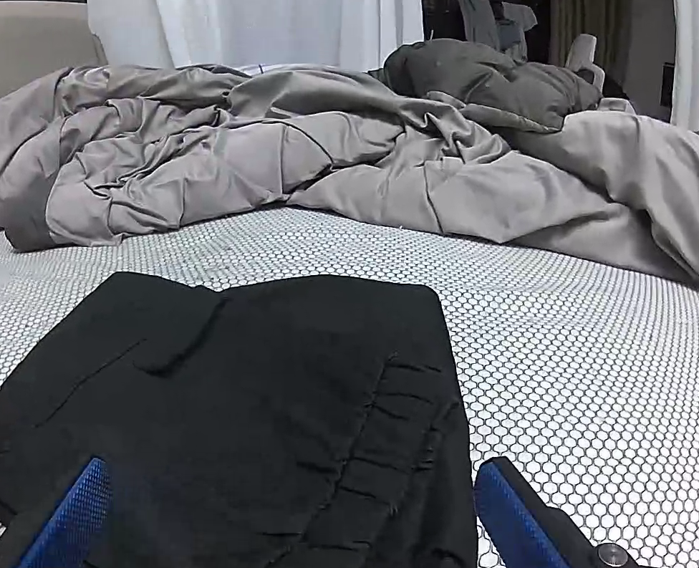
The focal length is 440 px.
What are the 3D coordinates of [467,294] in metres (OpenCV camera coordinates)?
(0.117, 0.008, 0.428)

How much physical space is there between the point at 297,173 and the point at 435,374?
49.9cm

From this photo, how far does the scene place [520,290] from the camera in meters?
0.444

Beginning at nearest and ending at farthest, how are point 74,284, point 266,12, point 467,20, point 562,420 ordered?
1. point 562,420
2. point 74,284
3. point 266,12
4. point 467,20

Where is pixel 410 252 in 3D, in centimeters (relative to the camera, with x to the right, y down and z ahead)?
(7.4, -3.8, 53.0)

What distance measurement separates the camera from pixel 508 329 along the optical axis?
0.368 meters

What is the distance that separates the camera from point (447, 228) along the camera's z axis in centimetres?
59.6

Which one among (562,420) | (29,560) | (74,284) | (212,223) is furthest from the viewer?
(212,223)

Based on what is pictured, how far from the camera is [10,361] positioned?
0.312 metres

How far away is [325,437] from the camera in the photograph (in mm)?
214

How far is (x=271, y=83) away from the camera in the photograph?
793 millimetres

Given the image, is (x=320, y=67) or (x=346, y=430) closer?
(x=346, y=430)

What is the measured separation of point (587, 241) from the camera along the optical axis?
54.6cm

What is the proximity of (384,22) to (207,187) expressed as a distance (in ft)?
5.358

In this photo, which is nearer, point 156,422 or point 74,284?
point 156,422

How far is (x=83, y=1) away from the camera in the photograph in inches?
63.35

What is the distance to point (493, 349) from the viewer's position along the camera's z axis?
0.341 metres

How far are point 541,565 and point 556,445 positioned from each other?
198mm

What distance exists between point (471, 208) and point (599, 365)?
0.320 m

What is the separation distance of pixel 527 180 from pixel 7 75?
1.804m

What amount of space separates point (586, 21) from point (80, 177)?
15.204ft

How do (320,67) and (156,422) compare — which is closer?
(156,422)

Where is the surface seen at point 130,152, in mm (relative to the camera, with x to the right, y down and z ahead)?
(-397, -256, 728)
